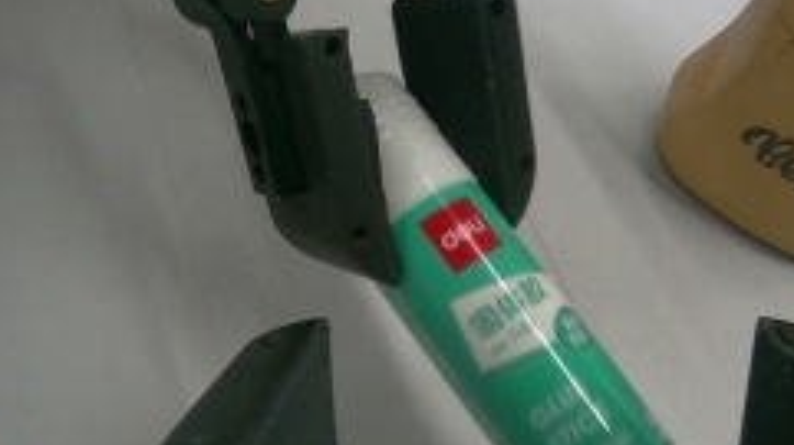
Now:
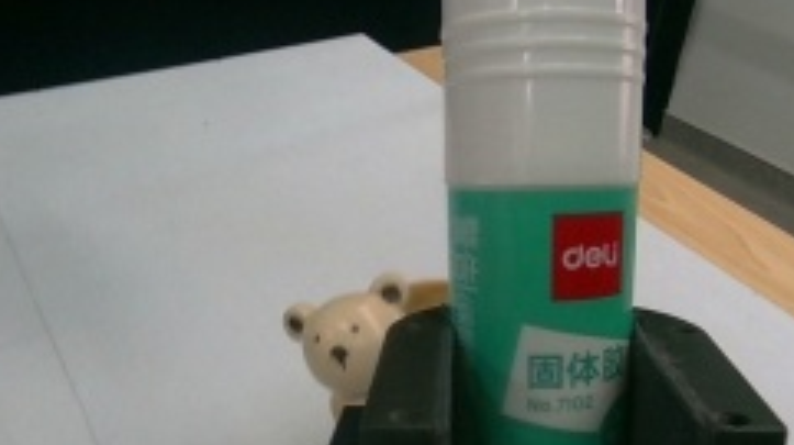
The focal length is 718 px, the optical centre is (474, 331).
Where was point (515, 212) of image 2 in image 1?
moved
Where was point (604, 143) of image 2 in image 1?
moved
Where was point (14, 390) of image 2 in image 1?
out of view
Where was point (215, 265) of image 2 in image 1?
out of view
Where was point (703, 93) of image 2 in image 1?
out of view
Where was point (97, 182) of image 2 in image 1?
out of view
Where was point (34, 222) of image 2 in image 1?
out of view
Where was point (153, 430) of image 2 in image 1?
hidden
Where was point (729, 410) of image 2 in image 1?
on the gripper
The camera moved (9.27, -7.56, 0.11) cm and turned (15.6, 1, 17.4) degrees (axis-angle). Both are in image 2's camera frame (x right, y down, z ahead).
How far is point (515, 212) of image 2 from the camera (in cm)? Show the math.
Match in image 1: it moved, so can't triangulate
Depth ≈ 8.7 cm
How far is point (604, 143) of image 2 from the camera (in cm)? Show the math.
Match in image 1: it moved, so can't triangulate
Depth ≈ 8.7 cm
